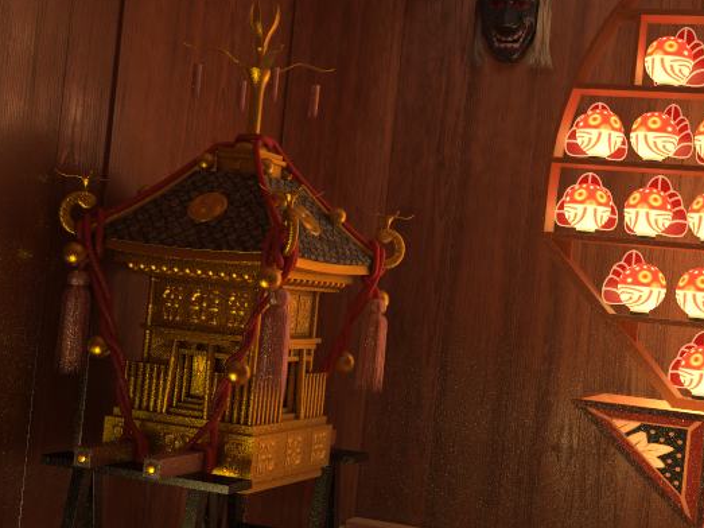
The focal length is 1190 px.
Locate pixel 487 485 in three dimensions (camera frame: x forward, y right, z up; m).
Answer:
(4.13, 0.47, -0.78)

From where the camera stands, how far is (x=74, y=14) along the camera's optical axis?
2746mm

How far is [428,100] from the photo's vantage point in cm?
431

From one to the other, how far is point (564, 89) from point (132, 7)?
1717 mm

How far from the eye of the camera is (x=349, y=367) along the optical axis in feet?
9.84

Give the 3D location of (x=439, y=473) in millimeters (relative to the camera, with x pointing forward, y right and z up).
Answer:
(4209, 310, -744)

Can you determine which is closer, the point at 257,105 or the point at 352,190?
the point at 257,105

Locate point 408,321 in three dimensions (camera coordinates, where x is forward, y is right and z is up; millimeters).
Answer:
(4291, 205, -206)

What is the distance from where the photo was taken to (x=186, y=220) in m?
2.70

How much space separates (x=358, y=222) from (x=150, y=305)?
1.47 metres

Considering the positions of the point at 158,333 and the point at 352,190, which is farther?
the point at 352,190

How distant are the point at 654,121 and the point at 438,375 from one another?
133 cm

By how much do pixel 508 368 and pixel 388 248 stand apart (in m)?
0.63

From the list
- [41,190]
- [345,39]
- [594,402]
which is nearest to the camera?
[41,190]

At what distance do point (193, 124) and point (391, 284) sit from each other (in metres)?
1.33

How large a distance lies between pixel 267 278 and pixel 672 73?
1490mm

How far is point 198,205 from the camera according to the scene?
8.93 feet

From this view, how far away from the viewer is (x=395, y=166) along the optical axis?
4350 millimetres

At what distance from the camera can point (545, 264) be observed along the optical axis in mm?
4086

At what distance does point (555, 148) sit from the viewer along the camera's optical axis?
345 cm

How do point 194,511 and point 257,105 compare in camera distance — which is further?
point 257,105

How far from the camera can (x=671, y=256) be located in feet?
12.8

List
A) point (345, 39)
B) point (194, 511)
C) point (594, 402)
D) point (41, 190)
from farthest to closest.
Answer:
point (345, 39)
point (594, 402)
point (41, 190)
point (194, 511)
